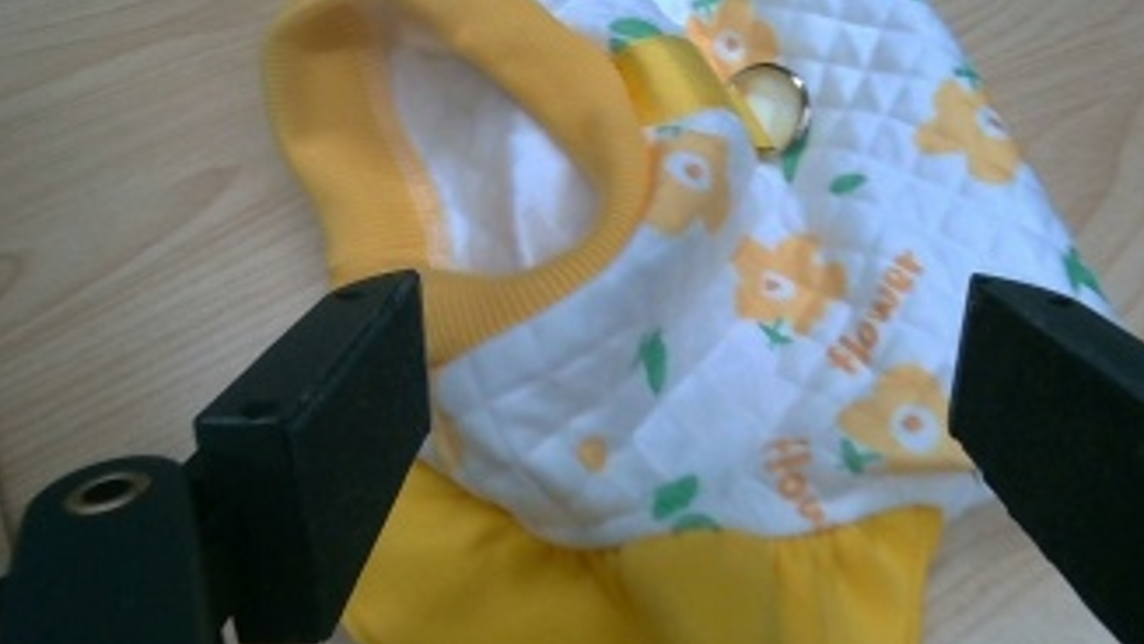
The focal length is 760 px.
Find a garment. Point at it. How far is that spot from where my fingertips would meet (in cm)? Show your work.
Where the fingertips would meet: pixel (688, 320), depth ≈ 11.2 cm
Garment: pixel (694, 477), depth ≈ 14.0 cm
Forward = object depth − fingertip depth = 14.0 − 11.2 = 2.8 cm
Right of the fingertips ≈ 0.4 cm
Down from the fingertips ≈ 3.1 cm
Straight-line distance = √(forward² + right² + down²) = √(2.8² + 0.4² + 3.1²) = 4.2 cm
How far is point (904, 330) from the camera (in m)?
0.151
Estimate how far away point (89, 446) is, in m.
0.158
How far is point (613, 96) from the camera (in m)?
0.158
